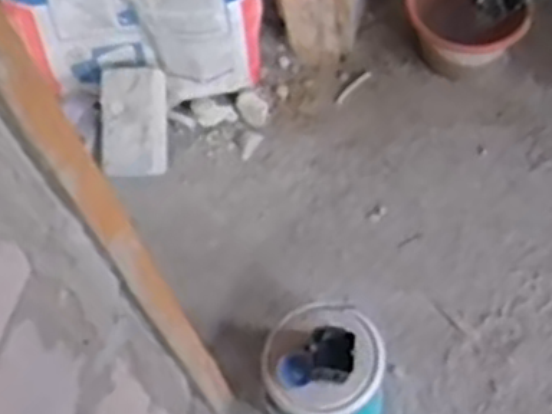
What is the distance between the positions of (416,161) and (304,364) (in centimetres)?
49.9

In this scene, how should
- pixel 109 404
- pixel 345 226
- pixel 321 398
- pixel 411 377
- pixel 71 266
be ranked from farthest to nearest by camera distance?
pixel 345 226
pixel 411 377
pixel 321 398
pixel 109 404
pixel 71 266

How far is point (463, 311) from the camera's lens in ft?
4.95

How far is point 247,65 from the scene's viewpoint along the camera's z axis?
1.70 meters

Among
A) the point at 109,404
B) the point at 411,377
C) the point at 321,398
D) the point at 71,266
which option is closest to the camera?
the point at 71,266

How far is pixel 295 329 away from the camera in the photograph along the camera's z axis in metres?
1.36

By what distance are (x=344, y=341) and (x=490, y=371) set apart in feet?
0.91

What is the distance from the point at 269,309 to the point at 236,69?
1.445 ft

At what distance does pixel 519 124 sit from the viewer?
64.41 inches

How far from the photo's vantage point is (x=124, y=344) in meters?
1.01

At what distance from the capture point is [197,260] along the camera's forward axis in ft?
5.36

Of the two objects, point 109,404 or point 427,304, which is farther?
point 427,304

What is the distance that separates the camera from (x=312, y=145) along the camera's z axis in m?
1.71

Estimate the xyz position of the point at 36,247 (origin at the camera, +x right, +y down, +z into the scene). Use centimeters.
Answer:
(-19.4, 3.2, 79.8)

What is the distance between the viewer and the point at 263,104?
5.681ft

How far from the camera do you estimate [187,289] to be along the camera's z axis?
64.23 inches

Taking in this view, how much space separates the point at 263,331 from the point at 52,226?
0.78 metres

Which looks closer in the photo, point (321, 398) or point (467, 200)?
point (321, 398)

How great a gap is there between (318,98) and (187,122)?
0.25 meters

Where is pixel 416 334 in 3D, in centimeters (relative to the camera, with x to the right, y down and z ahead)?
(22.5, 20.3, 150.7)

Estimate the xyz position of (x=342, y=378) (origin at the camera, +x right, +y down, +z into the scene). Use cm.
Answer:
(9.2, 23.2, 129.1)

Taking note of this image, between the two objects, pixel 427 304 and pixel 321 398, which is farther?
pixel 427 304

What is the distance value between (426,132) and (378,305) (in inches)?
12.93
